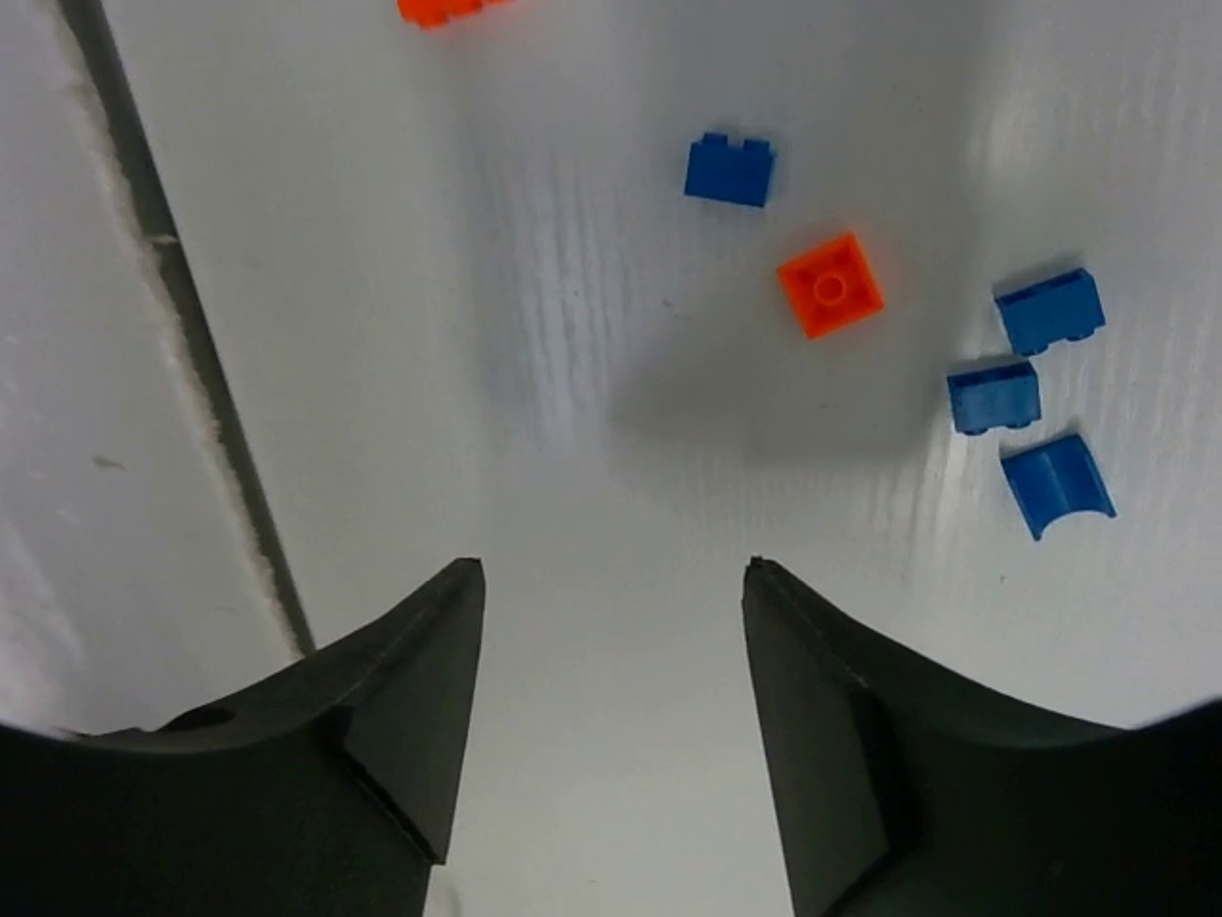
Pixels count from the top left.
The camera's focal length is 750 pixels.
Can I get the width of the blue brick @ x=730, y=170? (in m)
0.016 metres
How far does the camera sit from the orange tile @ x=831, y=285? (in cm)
14.9 centimetres
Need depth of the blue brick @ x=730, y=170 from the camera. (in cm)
14.2 centimetres
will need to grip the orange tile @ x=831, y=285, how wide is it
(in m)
0.016 metres
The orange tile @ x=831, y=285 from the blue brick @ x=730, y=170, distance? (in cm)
3.0 centimetres
